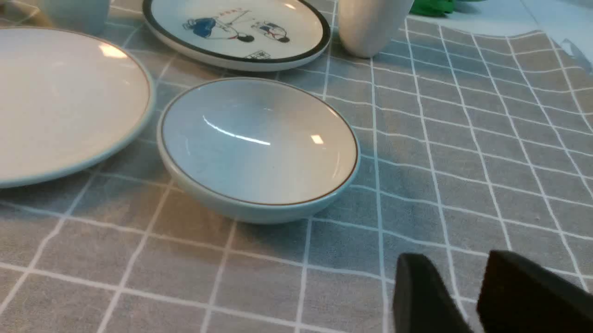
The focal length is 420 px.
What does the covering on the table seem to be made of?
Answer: It seems to be made of woven fabric.
Is the bowl at (259, 148) small enough across to fit a 7 inches opening? Answer yes or no.
Answer: Yes
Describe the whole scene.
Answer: Several pieces of pale dishware sit on a table covered with a grey cloth that has a white grid pattern. A round bowl is near the middle, with a white dish to its left and a dark-rimmed plate with a printed drawing behind it. Two dark gripper fingers show at the lower right.
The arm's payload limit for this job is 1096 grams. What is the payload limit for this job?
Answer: The payload limit is 1096 grams.
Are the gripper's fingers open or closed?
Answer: Slightly open
